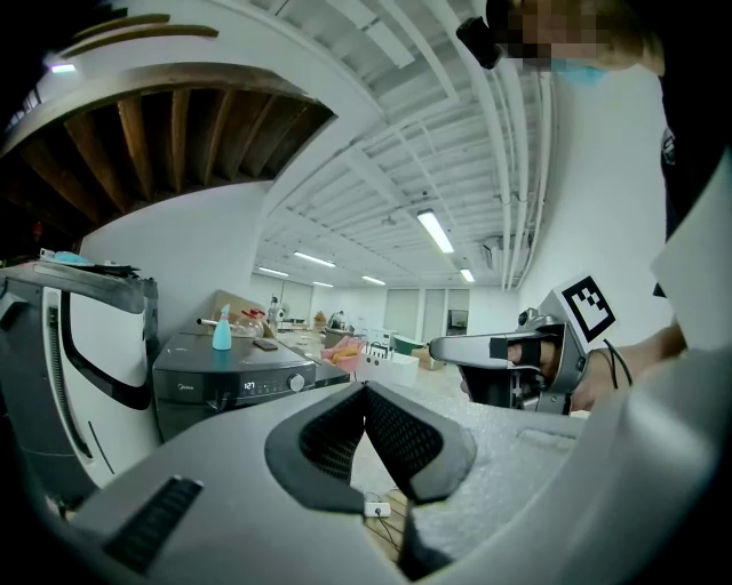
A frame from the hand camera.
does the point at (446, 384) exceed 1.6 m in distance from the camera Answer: yes
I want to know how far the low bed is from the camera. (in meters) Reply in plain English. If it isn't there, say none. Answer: none
